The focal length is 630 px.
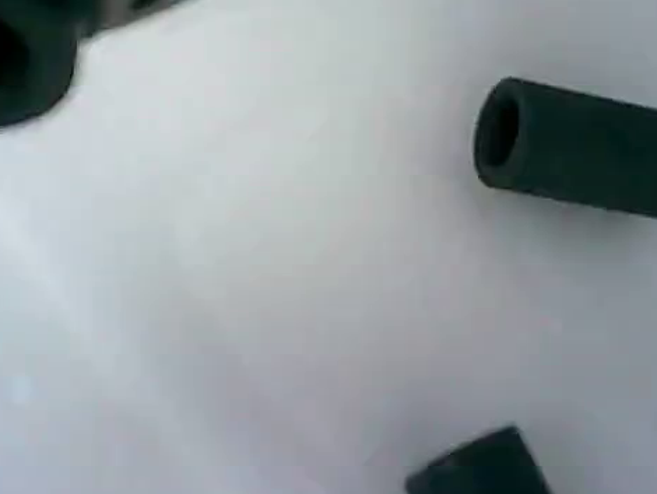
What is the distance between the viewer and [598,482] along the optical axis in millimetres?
122

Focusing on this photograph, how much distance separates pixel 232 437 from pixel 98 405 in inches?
0.82

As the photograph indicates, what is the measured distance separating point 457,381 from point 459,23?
0.226ft

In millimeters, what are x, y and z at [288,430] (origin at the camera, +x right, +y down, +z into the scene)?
(-6, 29, 103)

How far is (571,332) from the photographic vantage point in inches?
4.92

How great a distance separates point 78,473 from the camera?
9.1 centimetres

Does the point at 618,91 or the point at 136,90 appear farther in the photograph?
the point at 618,91

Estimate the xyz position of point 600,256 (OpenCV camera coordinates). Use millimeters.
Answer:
(54, 2, 130)

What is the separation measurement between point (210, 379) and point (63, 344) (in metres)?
0.023

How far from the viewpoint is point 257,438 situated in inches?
3.96

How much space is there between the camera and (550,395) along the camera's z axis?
12.1 cm

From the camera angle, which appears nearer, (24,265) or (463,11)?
(24,265)

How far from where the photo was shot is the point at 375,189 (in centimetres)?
11.4

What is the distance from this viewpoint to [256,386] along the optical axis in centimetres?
10.2

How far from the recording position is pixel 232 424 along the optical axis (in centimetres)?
10.0

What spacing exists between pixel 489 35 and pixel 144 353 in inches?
3.56

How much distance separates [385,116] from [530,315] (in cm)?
4.6

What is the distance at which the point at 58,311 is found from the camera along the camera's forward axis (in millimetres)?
93

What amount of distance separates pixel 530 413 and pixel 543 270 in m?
0.026

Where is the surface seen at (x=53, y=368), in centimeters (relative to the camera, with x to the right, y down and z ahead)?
(-4.0, 1.8, 9.1)
